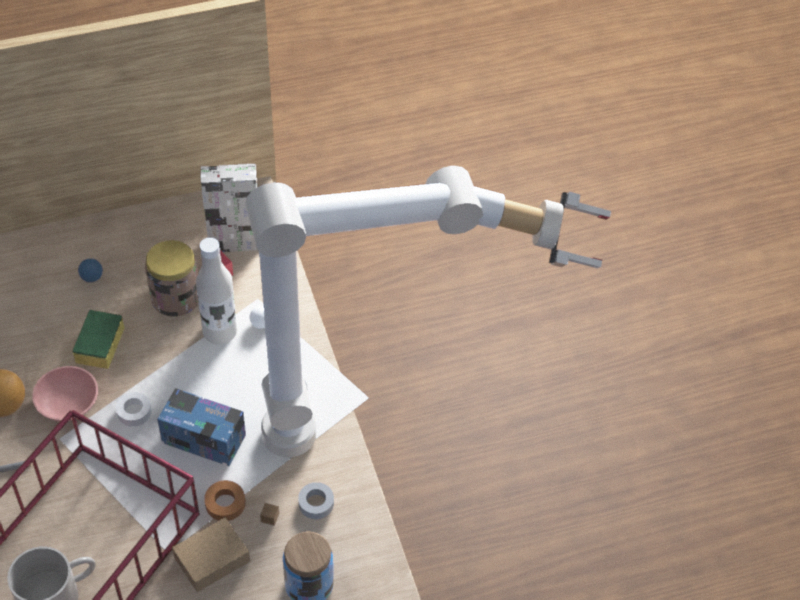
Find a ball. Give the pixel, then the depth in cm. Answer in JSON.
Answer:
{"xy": [90, 270], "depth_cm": 253.6}

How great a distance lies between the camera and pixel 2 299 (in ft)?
8.333

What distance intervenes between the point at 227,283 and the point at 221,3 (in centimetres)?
46.2

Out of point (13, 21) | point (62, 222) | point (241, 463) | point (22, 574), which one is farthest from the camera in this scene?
point (13, 21)

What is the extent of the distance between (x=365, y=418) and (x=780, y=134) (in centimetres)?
145.2

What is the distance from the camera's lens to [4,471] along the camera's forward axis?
2.323 m

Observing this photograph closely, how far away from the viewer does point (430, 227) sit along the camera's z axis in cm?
369.9

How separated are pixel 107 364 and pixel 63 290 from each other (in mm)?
195

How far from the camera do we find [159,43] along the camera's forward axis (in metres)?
2.402

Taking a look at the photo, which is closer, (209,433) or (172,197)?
(209,433)

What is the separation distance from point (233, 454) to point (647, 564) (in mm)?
1170

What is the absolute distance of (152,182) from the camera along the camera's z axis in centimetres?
265.0

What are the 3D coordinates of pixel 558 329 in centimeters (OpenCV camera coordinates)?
(38.4, 7.1, 351.1)

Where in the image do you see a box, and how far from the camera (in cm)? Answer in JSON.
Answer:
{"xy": [202, 427], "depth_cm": 230.2}

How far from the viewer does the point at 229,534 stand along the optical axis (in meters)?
2.232

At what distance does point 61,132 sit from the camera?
248.7cm

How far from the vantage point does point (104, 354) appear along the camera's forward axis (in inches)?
95.62

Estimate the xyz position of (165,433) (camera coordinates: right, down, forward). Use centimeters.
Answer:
(-37.8, 21.5, 233.6)

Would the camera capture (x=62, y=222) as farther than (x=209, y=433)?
Yes
